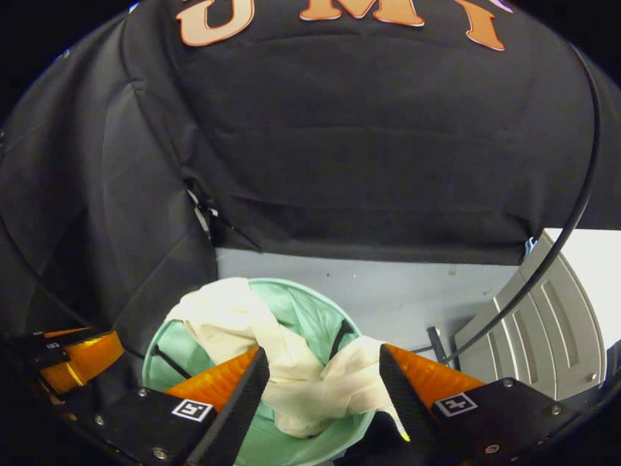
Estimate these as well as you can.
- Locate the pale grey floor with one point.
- (362,281)
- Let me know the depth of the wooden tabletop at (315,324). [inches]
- This photo doesn't show any wooden tabletop.
